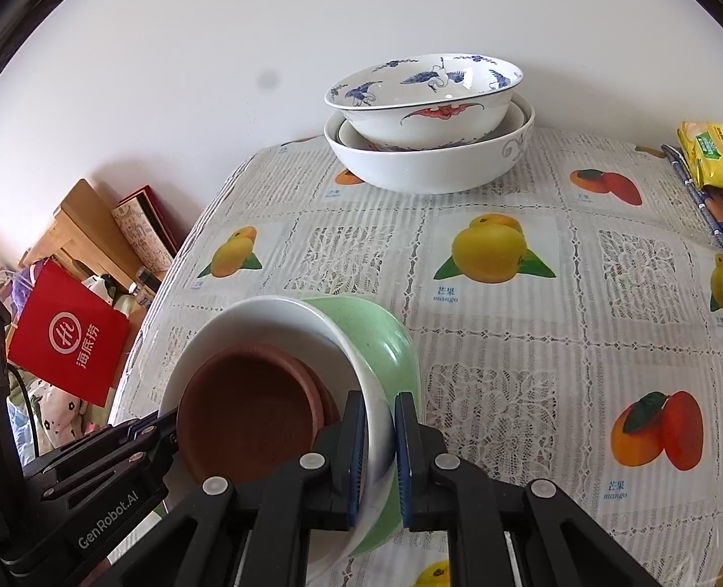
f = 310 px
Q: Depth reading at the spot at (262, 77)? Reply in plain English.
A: The camera is 35.2 centimetres from the spot at (262, 77).
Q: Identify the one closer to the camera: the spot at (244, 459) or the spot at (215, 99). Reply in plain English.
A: The spot at (244, 459) is nearer.
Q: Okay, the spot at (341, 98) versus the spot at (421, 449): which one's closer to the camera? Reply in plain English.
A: The spot at (421, 449) is the nearer one.
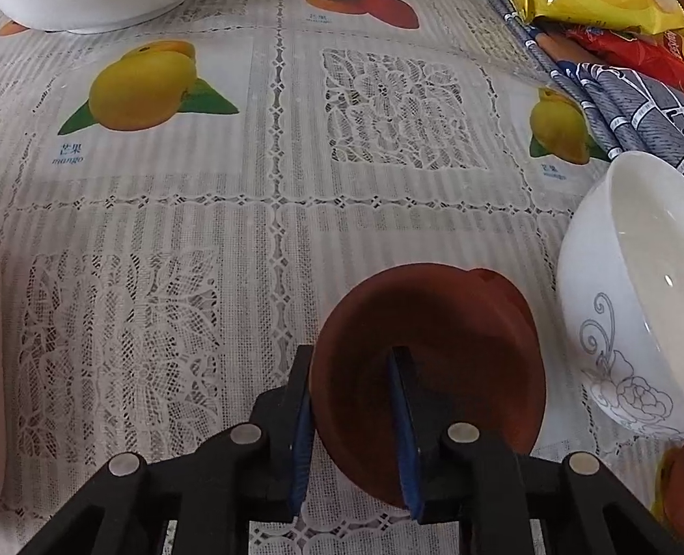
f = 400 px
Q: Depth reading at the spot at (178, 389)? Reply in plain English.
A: The camera is 11.8 centimetres from the spot at (178, 389).
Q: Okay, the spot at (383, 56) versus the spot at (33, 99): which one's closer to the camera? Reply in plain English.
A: The spot at (33, 99) is the nearer one.
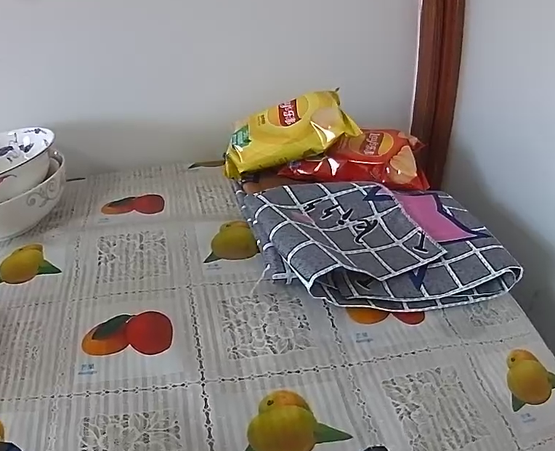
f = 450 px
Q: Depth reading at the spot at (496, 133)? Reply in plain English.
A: The camera is 62.8 centimetres from the spot at (496, 133).
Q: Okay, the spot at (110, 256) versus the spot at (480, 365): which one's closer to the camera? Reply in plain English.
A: The spot at (480, 365) is the nearer one.
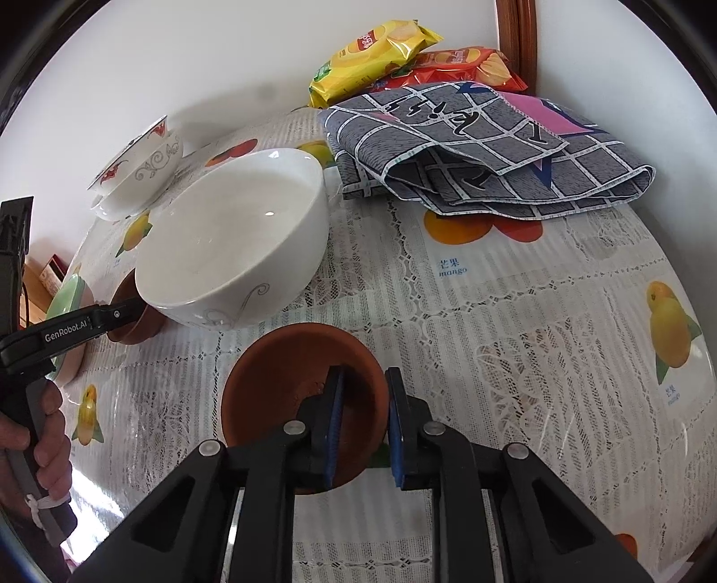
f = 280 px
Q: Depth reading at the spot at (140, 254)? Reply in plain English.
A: The camera is 12.4 centimetres from the spot at (140, 254).
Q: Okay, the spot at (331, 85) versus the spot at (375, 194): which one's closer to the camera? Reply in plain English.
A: The spot at (375, 194) is the nearer one.
